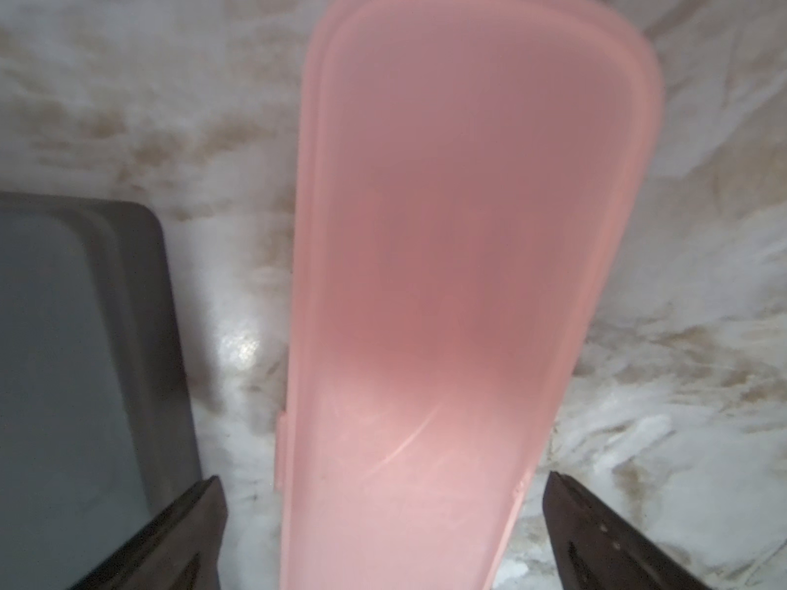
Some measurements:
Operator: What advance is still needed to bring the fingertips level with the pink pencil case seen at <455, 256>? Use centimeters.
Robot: 2.4 cm from the fingertips.
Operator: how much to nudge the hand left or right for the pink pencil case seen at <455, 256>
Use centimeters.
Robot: 1.9 cm right, more or less.
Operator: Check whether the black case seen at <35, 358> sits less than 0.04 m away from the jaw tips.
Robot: No.
